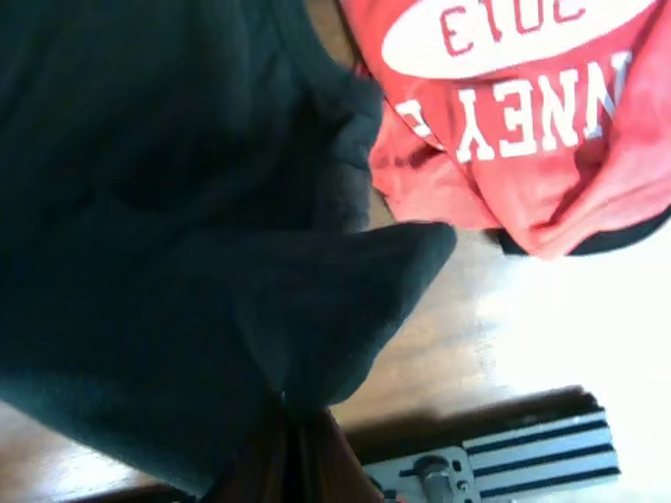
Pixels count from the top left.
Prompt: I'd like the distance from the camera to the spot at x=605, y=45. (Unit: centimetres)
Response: 26.7 centimetres

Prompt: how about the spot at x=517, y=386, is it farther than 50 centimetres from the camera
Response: No

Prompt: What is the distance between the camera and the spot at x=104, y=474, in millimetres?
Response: 399 millimetres

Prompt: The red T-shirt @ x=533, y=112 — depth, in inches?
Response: 10.7 inches

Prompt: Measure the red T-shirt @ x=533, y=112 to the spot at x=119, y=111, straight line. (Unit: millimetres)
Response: 255 millimetres

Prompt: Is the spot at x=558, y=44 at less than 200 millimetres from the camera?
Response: No

